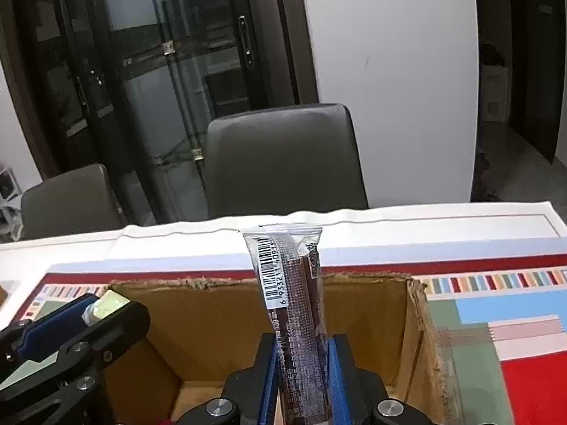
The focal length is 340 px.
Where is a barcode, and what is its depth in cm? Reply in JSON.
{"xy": [271, 276], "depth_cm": 10.9}
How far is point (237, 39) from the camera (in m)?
1.080
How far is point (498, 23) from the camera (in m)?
2.243
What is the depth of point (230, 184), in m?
0.812
